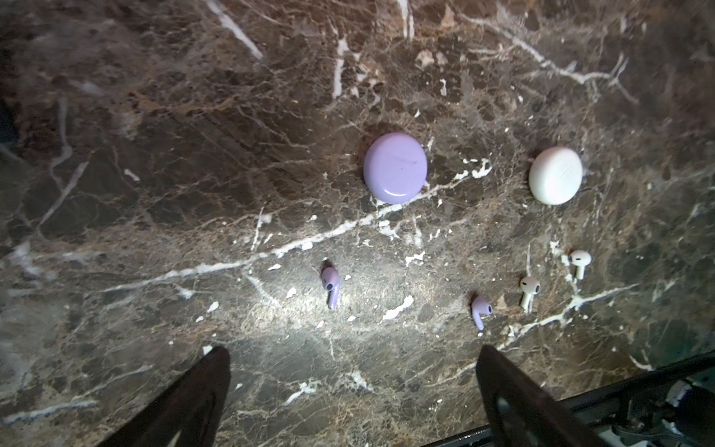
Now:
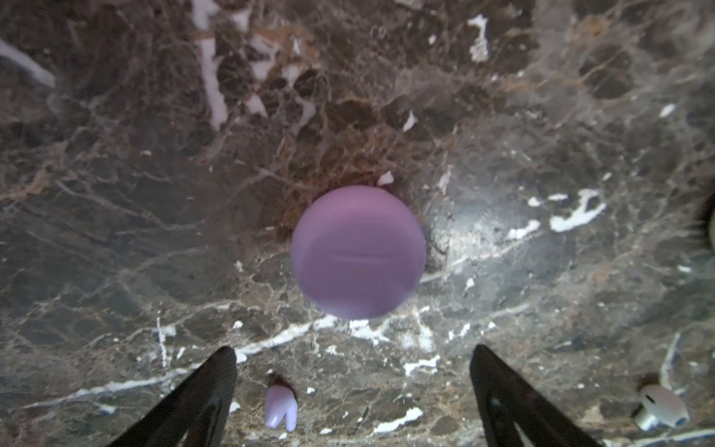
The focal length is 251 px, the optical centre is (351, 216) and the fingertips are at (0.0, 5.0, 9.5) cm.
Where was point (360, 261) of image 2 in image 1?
[401, 164]
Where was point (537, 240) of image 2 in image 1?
[467, 181]
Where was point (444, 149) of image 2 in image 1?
[430, 129]
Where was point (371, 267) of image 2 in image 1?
[405, 168]
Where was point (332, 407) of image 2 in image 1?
[359, 294]
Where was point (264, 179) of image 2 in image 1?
[350, 127]
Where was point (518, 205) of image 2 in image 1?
[459, 162]
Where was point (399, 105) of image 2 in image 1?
[413, 105]
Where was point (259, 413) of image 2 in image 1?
[308, 299]
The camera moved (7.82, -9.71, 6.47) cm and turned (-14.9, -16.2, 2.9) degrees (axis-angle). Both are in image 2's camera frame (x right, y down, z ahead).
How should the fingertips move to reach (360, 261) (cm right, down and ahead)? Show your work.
Match in image 1: (401, 164)
Lens distortion: small
Without the rotation = (401, 164) rotated by (14.9, 16.2, -2.9) degrees = (486, 74)
Shift in y = 74 - 261 = -187 px
Pixels from centre = 74 - 216 = -142 px
Depth = (focal length * move down - pixels from centre * move ahead) / shift = (251 * (-9.71) - (-142) * 6.47) / (-187) = (-2437.21 - (-918.74)) / (-187) = -1518.47 / (-187) = 8.1 cm
Right of the camera = (x - centre x) * depth / focal length = (360 - 351) * 8.1 / 251 = 0.3 cm
Down from the camera = (y - centre y) * depth / focal length = (261 - 216) * 8.1 / 251 = 1.5 cm
Offset = (right, down, depth) - fingertips = (0.3, 1.5, 8.1) - (0.0, 5.0, 9.5) = (0.3, -3.5, -1.4) cm
Is that point where the fingertips would close? no
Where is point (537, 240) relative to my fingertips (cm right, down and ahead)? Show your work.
Match in image 1: (467, 181)
Lens distortion: small
Without the rotation = (467, 181) rotated by (14.9, 16.2, -2.9) degrees = (582, 84)
Shift in y = 84 - 240 = -156 px
Pixels from centre = 84 - 216 = -132 px
Depth = (focal length * move down - pixels from centre * move ahead) / shift = (251 * (-9.71) - (-132) * 6.47) / (-156) = (-2437.21 - (-854.04)) / (-156) = -1583.17 / (-156) = 10.1 cm
Right of the camera = (x - centre x) * depth / focal length = (537 - 351) * 10.1 / 251 = 7.5 cm
Down from the camera = (y - centre y) * depth / focal length = (240 - 216) * 10.1 / 251 = 1.0 cm
Offset = (right, down, depth) - fingertips = (7.5, 1.0, 10.1) - (0.0, 5.0, 9.5) = (7.5, -4.0, 0.6) cm
Is that point where the fingertips would close? no
